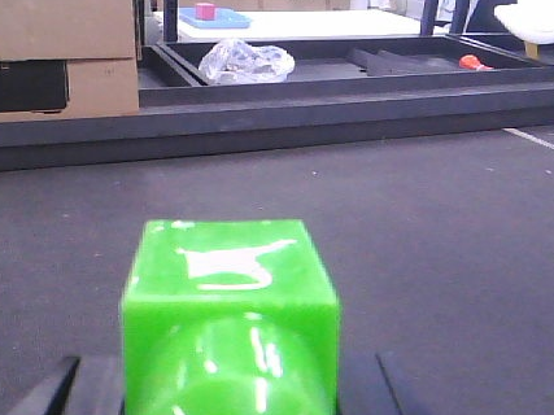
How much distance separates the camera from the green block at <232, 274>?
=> The depth is 103 millimetres.
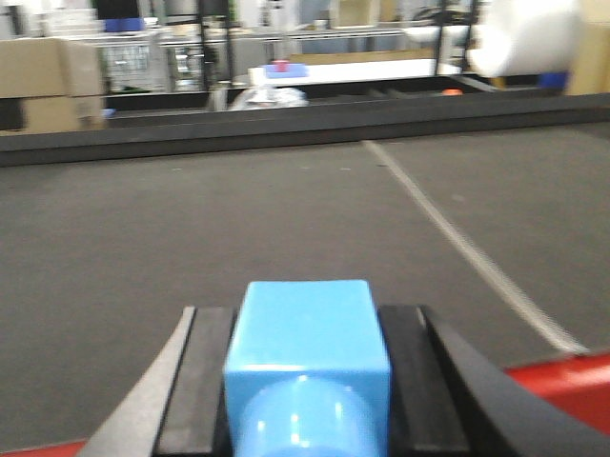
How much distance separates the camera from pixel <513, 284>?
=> The depth is 653 millimetres.
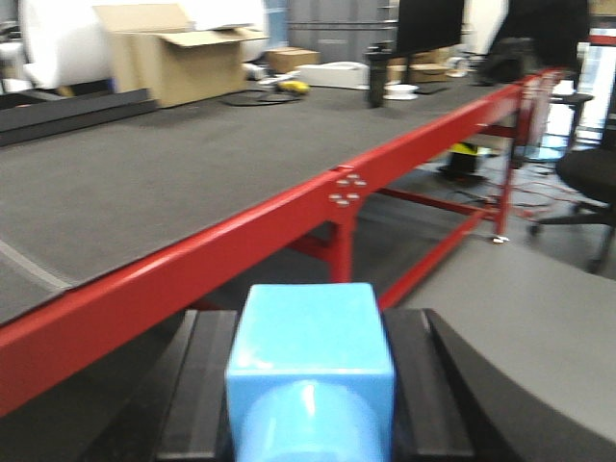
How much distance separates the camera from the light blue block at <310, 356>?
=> The depth is 92 millimetres.
